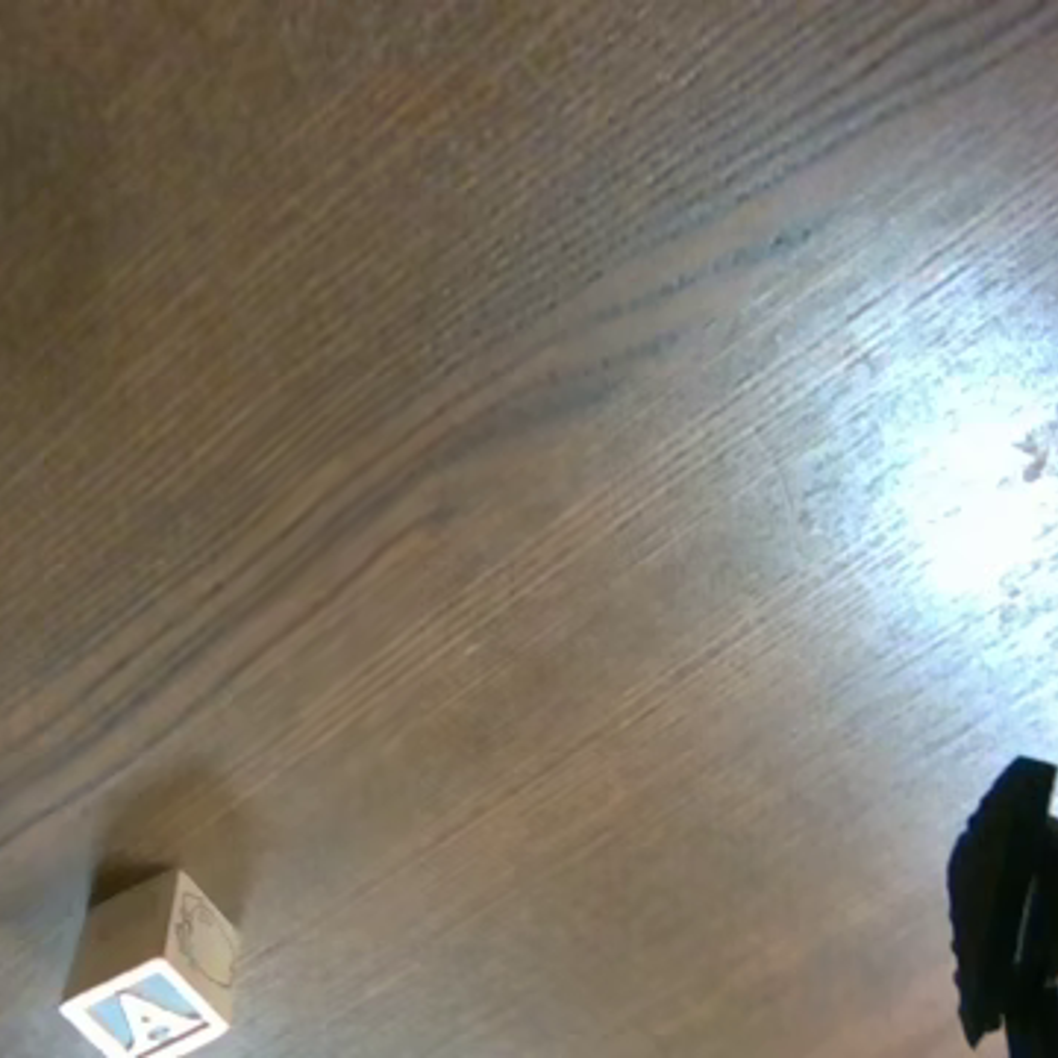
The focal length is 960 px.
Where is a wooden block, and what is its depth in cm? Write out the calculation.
Pixel: (157, 959)
Edge pixels: (76, 957), (234, 973)
Size in pixels = √((234 − 76)² + (973 − 957)²) = 159 px
Actual size ≈ 3.9 cm
Depth = focal length × actual size / size in pixels = 960 × 3.9 / 159 = 23.5 cm
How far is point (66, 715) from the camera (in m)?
0.227
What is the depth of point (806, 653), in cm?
24.2
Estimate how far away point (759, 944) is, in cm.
28.0
